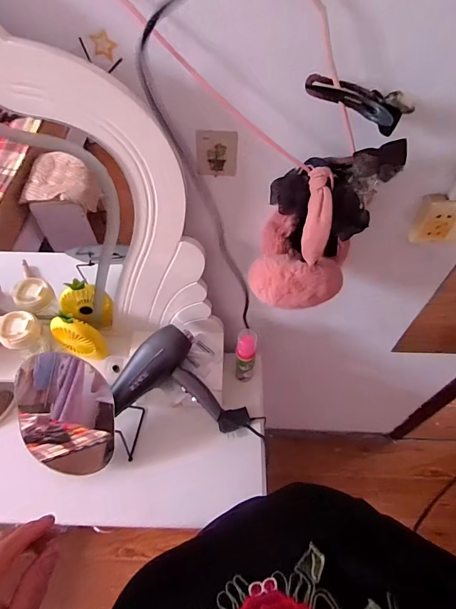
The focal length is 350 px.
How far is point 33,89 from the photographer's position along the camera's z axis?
1.291ft

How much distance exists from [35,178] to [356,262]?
144.4 cm

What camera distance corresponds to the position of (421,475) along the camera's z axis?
1228mm

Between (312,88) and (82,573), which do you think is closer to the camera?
(312,88)

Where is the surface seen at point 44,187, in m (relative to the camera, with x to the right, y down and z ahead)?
(-0.793, -0.507, 1.524)

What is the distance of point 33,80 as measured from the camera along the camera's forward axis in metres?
0.390

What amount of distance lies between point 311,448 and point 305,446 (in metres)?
0.024

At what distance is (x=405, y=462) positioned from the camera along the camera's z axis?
124.9 centimetres

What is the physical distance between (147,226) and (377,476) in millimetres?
1205

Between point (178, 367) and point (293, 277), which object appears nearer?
point (293, 277)

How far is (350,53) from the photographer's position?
0.397 m

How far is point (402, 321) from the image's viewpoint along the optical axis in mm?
757

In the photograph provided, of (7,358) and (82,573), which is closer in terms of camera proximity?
(7,358)

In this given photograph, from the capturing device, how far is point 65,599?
1054 millimetres

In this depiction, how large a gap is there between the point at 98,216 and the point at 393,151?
147.0 centimetres

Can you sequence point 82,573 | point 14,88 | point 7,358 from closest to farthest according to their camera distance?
point 14,88, point 7,358, point 82,573

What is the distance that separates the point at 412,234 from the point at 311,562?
1.613 ft

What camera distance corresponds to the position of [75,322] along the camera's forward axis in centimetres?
65.5

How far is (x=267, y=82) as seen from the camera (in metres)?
0.427

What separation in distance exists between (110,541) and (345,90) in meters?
1.380

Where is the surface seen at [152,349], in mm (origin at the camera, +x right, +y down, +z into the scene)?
(-140, 84, 653)

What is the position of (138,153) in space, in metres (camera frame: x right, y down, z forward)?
(-0.114, -0.193, 0.451)

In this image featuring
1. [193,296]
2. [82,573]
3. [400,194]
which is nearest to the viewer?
[400,194]
